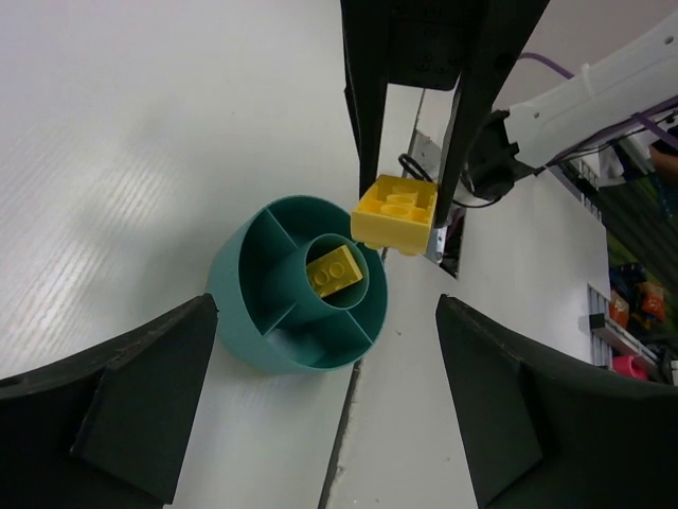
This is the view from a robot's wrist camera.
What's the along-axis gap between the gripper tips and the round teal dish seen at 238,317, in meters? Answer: 0.082 meters
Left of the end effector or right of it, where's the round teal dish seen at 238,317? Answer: left
